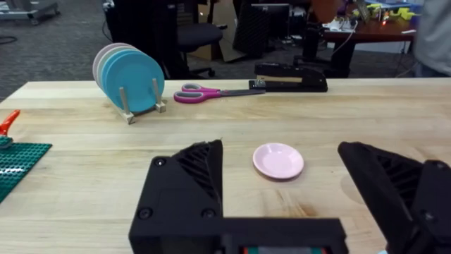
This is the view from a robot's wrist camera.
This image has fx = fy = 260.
> Ignore everything else; how wide is the pink plate at (277,159)?
[A] 3.1 inches
[B] 5.1 inches
[C] 1.2 inches
[D] 1.9 inches
A
> Work out whether the light blue plate at (132,70) or the pink plate at (277,159) is the more distant one.
[A] the pink plate
[B] the light blue plate
B
> From this photo, how wide is the black stapler?
[A] 3.4 inches
[B] 4.8 inches
[C] 6.9 inches
[D] 2.4 inches
D
> What's the span of the black stapler along its longest direction?
[A] 1.5 inches
[B] 3.1 inches
[C] 6.3 inches
[D] 0.7 inches
C
> Along the viewing direction, how far away is the black stapler?
[A] 50.9 inches
[B] 23.2 inches
B
